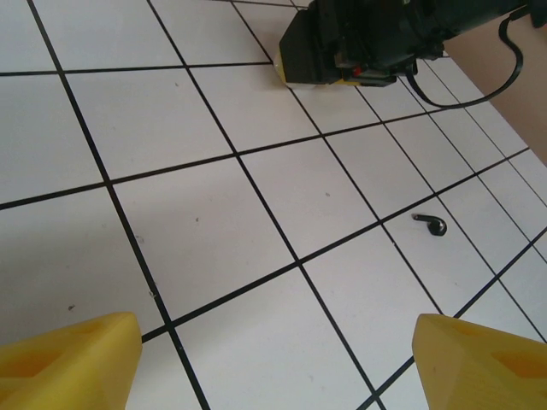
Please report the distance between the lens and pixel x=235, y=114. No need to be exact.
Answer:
The camera depth at pixel x=235, y=114 is 30 cm.
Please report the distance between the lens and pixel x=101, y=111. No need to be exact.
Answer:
The camera depth at pixel x=101, y=111 is 24 cm.
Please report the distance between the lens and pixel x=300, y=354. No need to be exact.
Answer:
The camera depth at pixel x=300, y=354 is 21 cm.
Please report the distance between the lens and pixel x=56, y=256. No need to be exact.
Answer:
The camera depth at pixel x=56, y=256 is 19 cm.
